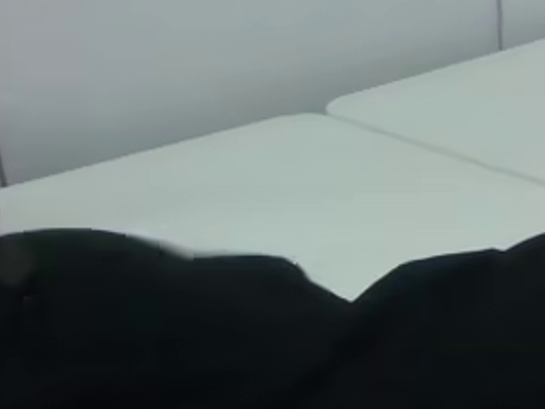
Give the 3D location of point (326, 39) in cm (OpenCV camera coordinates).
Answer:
(4.0, -12.0, 94.3)

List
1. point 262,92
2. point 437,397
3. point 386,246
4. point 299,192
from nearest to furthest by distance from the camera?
1. point 437,397
2. point 386,246
3. point 299,192
4. point 262,92

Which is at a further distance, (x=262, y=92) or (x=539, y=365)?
(x=262, y=92)

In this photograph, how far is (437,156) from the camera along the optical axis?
760 millimetres

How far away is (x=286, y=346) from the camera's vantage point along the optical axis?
521 mm

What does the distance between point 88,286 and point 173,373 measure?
99mm

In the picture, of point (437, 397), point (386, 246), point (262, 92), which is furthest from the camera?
point (262, 92)

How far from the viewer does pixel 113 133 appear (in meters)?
0.894

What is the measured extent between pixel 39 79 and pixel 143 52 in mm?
74

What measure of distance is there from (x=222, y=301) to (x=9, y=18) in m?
0.352

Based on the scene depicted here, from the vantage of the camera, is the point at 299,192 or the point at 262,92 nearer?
the point at 299,192

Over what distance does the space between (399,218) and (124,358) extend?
200 millimetres

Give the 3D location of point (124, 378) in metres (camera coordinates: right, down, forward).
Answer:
(-0.058, 0.068, 0.504)

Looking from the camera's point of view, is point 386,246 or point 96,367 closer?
point 96,367

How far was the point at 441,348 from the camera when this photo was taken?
0.505 metres

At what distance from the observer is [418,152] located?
30.31 inches

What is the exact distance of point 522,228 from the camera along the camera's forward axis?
0.630m

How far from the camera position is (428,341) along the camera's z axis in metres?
0.512

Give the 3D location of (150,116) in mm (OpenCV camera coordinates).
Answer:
(-85, -61, 902)

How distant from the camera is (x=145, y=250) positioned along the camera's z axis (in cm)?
64.0

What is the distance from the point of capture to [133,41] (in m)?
0.883

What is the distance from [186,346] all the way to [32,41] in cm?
38.5

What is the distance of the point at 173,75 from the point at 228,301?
1.182 feet
